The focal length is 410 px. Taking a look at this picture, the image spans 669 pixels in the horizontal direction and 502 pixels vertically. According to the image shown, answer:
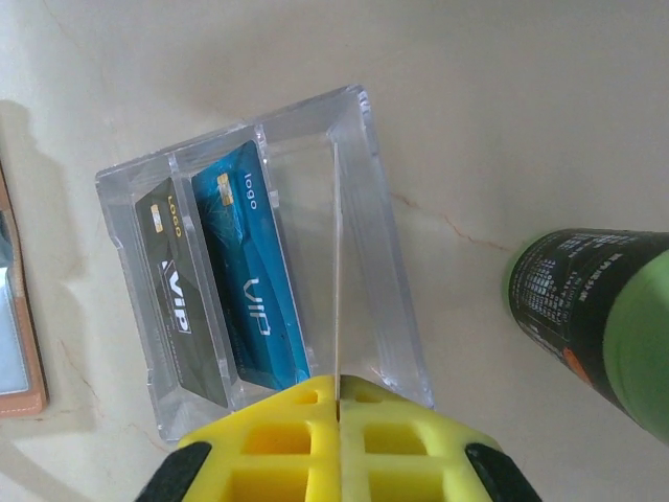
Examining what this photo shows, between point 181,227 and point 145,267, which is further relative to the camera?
point 145,267

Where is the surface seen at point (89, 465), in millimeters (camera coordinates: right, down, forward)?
(-124, 109, 207)

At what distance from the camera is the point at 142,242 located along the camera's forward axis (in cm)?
18.1

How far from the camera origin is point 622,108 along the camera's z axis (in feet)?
0.54

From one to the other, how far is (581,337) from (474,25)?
0.433ft

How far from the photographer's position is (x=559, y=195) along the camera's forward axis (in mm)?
170

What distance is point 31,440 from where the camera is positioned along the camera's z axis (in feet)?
0.69

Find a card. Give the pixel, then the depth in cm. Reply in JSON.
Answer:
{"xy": [339, 261], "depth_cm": 18.3}

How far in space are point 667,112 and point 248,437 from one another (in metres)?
0.20

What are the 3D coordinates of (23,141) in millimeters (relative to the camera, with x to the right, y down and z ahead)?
(-150, -53, 197)

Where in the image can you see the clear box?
(389, 272)

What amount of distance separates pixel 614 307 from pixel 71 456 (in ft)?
0.81

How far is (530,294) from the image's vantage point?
0.14 meters

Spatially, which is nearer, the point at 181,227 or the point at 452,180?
the point at 181,227

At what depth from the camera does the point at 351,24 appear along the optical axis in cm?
17.5

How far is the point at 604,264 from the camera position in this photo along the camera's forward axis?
107 mm

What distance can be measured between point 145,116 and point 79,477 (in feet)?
0.60

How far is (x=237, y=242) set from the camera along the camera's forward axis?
147 millimetres

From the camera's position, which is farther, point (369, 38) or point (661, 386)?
point (369, 38)
